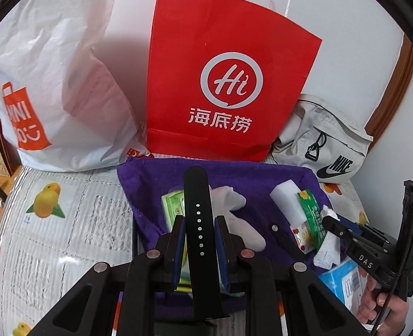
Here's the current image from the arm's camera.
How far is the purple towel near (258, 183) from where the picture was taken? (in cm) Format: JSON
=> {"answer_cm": 30.3}
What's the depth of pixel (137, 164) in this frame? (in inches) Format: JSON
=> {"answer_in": 9.0}
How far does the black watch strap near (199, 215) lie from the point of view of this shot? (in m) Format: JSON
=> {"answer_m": 0.124}
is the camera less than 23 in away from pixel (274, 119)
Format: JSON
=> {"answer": true}
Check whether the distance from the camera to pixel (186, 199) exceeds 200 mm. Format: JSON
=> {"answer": false}
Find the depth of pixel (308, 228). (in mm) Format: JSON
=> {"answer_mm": 251}
